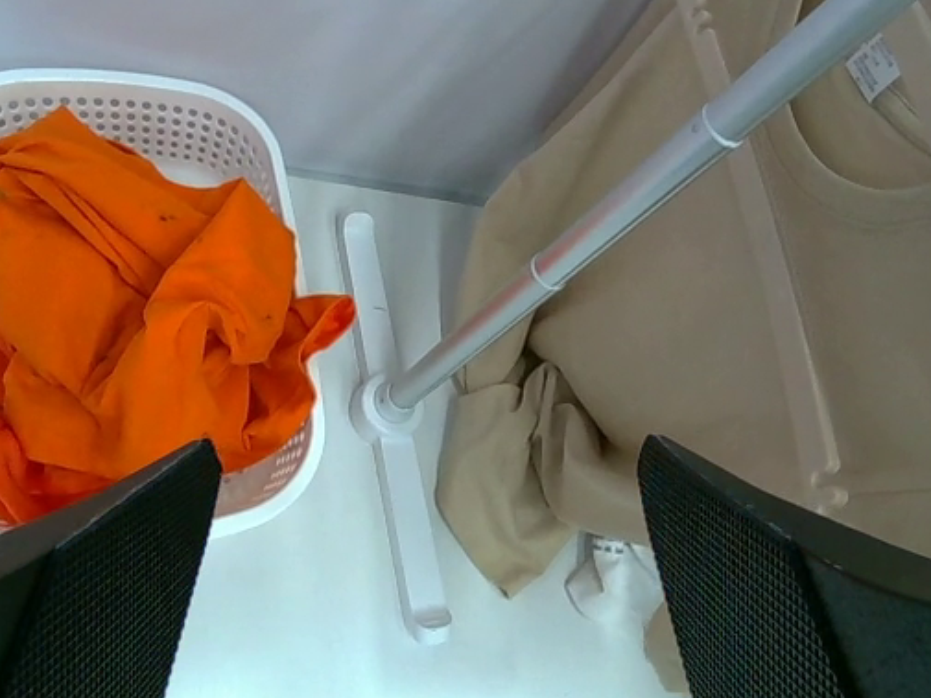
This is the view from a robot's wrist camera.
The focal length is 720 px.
### Before grasping the orange fabric at pixel (126,319), should you move the gripper right?
No.

### How much more must the gripper move forward for its fingers to be level with the orange fabric at pixel (126,319)? A rough figure will do. Use a full sentence.
Looking down the gripper's axis, the fingertips are behind the orange fabric at pixel (126,319) by 0.23 m.

